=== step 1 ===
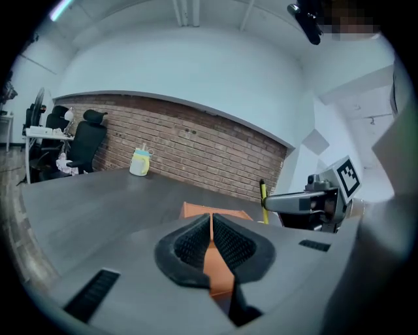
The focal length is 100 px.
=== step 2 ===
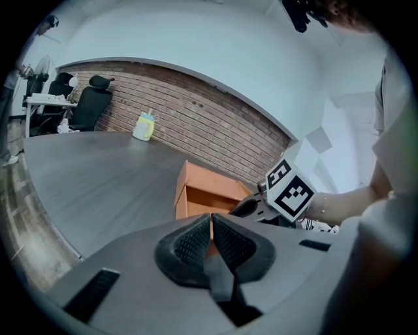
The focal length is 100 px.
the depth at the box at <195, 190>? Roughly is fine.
234 mm
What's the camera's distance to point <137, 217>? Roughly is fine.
146 mm
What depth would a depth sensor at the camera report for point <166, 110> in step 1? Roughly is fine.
853 mm
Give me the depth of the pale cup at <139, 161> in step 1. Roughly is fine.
539 mm
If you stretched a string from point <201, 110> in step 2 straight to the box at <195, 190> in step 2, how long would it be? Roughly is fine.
838 mm
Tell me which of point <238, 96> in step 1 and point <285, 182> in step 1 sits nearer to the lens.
point <238, 96> in step 1
